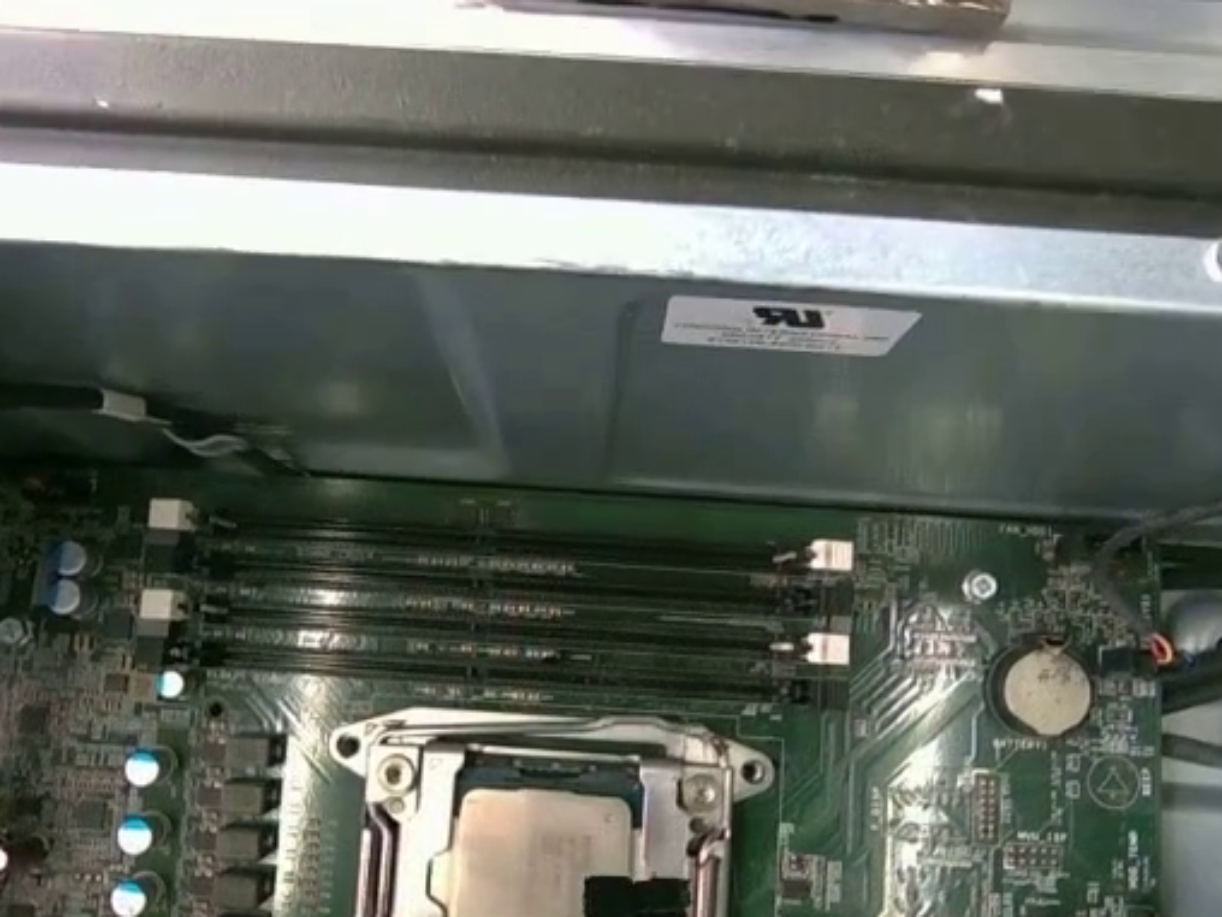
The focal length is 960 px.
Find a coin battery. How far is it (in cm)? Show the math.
Location: (1042, 684)
Opposite edges: (998, 655), (1081, 725)
Size in pixels = √((1081 - 998)² + (725 - 655)²) = 109 px
Physical size ≈ 2.4 cm
Depth = focal length · physical size / size in pixels = 960 · 2.4 / 109 = 21.1 cm
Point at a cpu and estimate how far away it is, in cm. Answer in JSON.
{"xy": [528, 872], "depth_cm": 21.1}
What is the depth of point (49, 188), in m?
0.081
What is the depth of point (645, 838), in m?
0.212
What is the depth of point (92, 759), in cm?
22.1
